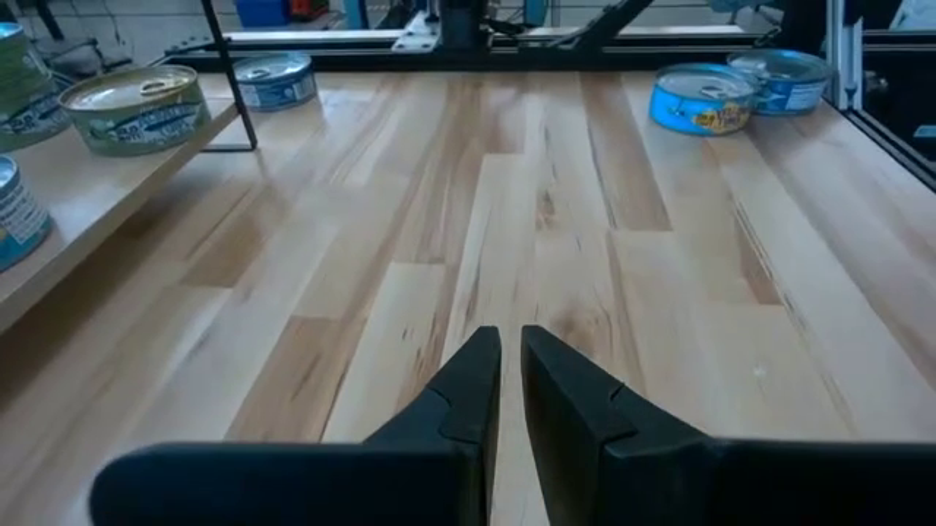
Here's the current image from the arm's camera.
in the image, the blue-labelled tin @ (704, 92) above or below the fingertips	Above
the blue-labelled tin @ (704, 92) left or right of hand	Right
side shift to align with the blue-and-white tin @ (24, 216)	237 mm left
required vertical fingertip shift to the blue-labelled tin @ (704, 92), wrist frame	59 mm up
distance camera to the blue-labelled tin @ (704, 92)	395 mm
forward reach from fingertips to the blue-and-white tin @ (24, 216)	134 mm
